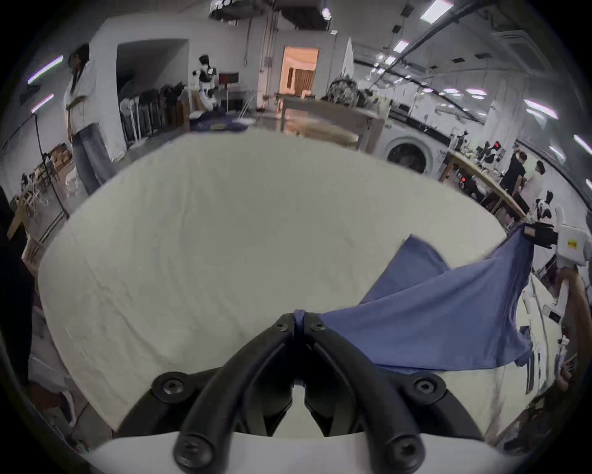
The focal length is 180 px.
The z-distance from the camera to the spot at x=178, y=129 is 283.0 cm.
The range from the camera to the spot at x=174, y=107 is 262.4 cm.
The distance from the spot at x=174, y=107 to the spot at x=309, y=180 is 451.4 cm.
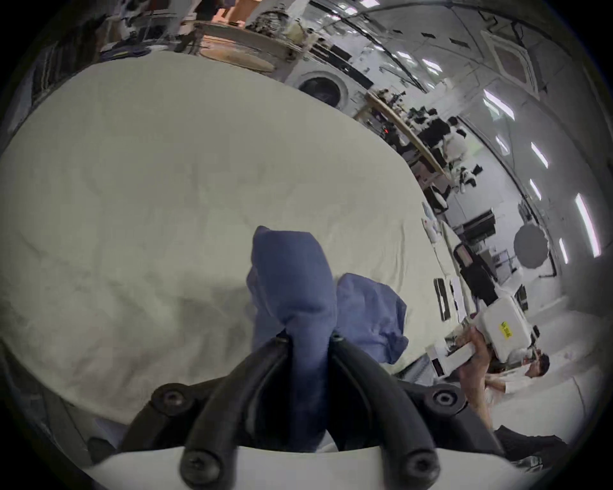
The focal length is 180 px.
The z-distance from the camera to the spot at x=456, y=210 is 352.0 cm.
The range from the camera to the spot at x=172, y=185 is 21.2 cm.
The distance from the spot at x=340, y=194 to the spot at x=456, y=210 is 488.4 cm.
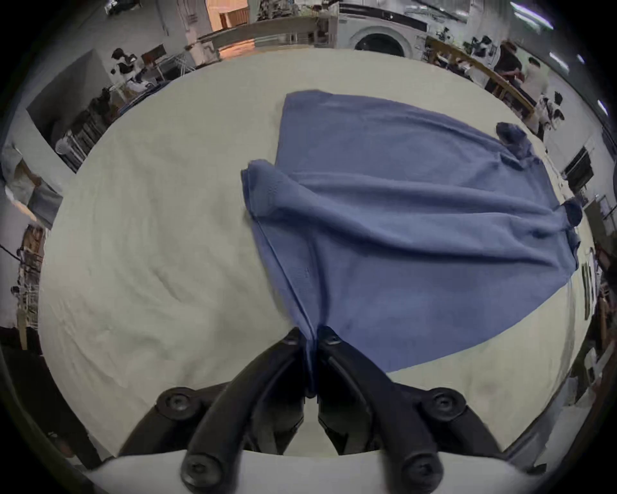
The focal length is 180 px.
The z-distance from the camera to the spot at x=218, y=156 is 16.5 cm.
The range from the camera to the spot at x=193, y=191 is 15.3 cm.
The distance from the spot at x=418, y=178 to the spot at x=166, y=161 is 29.8 cm.
